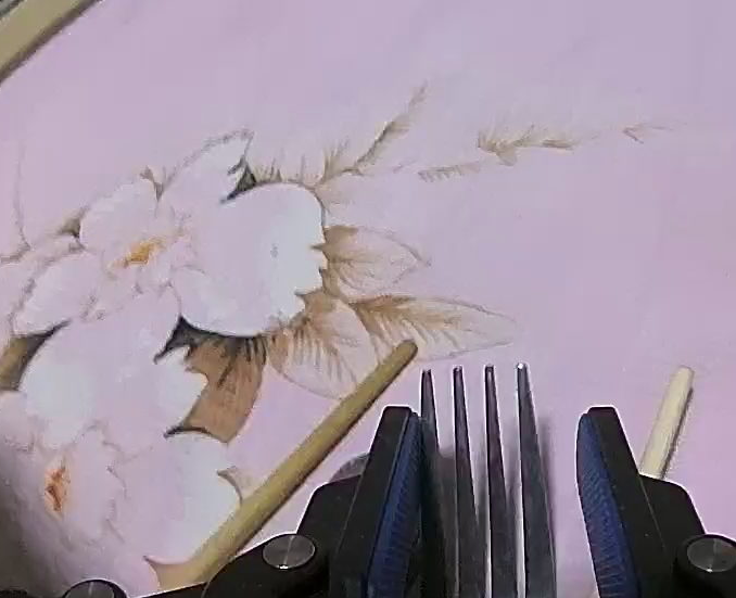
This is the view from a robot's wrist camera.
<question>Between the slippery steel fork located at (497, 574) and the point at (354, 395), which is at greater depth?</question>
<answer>It would be the point at (354, 395).</answer>
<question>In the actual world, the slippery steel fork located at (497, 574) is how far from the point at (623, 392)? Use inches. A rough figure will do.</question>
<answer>2 in or so.</answer>
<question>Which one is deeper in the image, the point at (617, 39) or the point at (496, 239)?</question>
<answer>The point at (617, 39) is deeper.</answer>
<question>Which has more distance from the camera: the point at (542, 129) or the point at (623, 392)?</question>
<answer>It would be the point at (542, 129).</answer>
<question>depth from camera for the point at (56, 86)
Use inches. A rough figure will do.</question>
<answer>Its depth is about 11 in.</answer>
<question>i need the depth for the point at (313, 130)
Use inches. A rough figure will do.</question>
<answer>Its depth is about 8 in.</answer>
